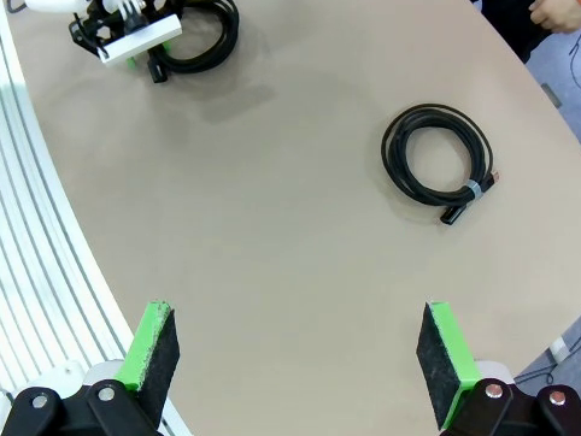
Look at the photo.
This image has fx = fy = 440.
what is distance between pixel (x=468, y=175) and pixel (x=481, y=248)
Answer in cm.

8.8 cm

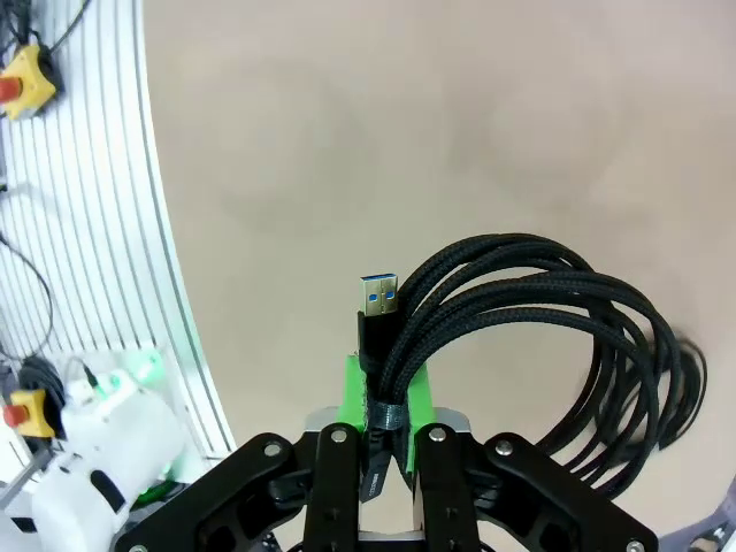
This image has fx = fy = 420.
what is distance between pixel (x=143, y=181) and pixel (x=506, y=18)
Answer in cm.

42.5 cm

